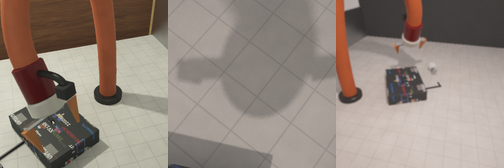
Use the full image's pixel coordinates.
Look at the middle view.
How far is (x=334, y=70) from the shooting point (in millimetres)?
269

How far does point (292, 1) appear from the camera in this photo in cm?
28.7

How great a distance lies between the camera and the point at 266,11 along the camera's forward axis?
282mm

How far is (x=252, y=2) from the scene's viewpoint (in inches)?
11.17

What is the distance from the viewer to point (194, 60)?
0.263m

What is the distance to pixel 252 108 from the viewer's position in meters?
0.253
